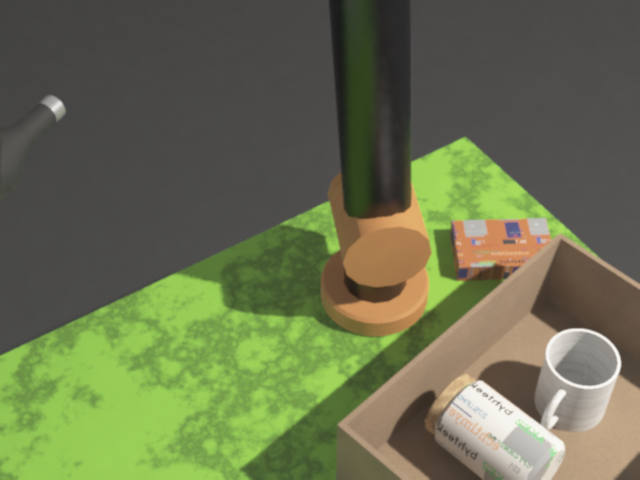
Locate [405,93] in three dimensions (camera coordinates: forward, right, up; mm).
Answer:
(1152, 91, 157)

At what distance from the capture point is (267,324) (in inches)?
55.54

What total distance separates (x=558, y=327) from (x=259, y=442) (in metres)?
0.420

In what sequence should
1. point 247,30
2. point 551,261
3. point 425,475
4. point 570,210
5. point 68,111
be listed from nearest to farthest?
point 425,475, point 551,261, point 570,210, point 68,111, point 247,30

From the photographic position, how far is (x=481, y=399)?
1223mm

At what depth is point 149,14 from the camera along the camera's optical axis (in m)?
3.107

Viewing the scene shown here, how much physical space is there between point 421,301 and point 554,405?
239 mm

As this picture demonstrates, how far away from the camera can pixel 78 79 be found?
291.0 cm

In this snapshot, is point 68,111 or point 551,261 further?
point 68,111

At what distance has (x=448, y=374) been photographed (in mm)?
1320

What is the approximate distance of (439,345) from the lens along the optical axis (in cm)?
124.4

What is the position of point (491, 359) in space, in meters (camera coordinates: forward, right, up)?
(1.369, 0.218, -0.152)

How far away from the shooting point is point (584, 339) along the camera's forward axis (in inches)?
50.98

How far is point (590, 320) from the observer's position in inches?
54.95

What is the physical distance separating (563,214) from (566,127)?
31.5 centimetres

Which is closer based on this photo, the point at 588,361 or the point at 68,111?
the point at 588,361

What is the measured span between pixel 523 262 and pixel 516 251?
0.021 meters
